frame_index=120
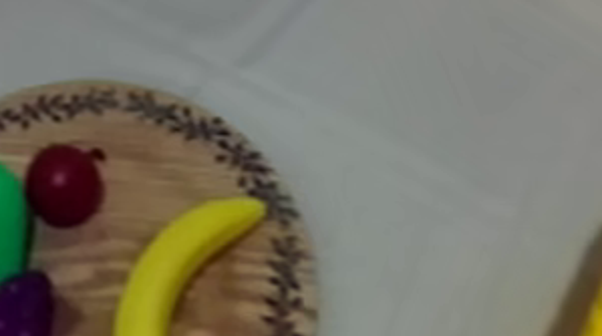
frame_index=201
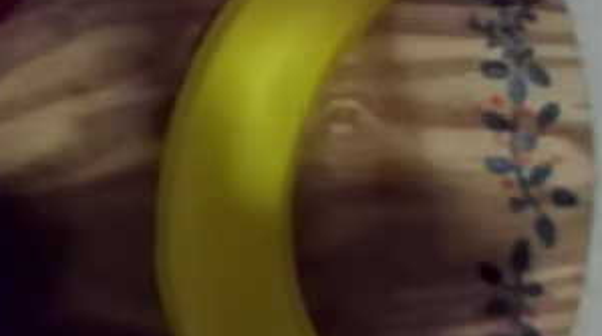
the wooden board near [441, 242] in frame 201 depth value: 20.4cm
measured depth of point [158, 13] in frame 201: 19.9cm
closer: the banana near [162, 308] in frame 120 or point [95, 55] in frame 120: The banana near [162, 308] in frame 120
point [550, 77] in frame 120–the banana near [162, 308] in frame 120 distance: 33.7cm
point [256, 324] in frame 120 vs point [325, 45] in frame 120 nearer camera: Point [256, 324] in frame 120
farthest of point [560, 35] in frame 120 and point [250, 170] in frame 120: Point [560, 35] in frame 120
